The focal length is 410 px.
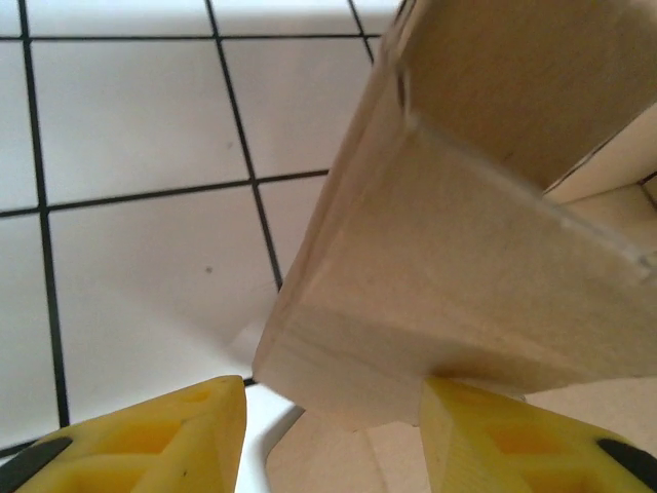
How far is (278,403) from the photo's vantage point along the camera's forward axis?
0.610ft

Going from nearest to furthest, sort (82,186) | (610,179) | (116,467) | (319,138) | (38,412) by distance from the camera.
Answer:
(116,467) → (38,412) → (82,186) → (319,138) → (610,179)

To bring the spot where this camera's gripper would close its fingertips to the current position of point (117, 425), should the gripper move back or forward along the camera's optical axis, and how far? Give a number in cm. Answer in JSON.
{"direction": "back", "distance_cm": 2.5}

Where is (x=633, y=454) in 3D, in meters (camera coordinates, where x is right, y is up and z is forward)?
(0.046, -0.031, 0.060)

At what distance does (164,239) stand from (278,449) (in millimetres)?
111

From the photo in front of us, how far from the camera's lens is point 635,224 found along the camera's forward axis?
0.938 ft

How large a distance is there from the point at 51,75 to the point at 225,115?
9.0cm

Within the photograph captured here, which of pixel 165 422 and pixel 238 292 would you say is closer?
pixel 165 422

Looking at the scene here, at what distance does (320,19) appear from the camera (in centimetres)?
27.4

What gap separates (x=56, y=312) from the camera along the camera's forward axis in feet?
0.572

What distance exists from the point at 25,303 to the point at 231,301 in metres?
0.087

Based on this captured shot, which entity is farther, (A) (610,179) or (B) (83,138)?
(A) (610,179)

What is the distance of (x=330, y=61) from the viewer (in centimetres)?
26.3

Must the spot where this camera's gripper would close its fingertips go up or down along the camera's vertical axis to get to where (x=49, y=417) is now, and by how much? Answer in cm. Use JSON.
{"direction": "down", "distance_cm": 3.3}

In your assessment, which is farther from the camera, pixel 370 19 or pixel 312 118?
pixel 370 19

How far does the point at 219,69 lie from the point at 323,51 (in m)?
0.071

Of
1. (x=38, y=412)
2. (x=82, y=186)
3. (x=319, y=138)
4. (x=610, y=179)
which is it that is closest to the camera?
(x=38, y=412)

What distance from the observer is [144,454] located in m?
0.061

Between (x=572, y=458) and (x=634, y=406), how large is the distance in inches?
9.10

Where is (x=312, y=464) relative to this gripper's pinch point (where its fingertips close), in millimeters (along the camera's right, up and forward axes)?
(-8, -62, 86)

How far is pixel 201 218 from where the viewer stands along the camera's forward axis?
20.5cm

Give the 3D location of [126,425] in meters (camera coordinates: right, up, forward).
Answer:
(-0.035, -0.031, 0.070)

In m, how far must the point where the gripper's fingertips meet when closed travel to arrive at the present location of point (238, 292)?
0.114

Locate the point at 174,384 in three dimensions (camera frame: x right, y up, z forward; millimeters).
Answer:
(-67, -59, 177)

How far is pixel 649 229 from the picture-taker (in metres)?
0.287

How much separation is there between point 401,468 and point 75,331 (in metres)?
0.159

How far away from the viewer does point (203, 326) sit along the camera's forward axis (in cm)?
18.8
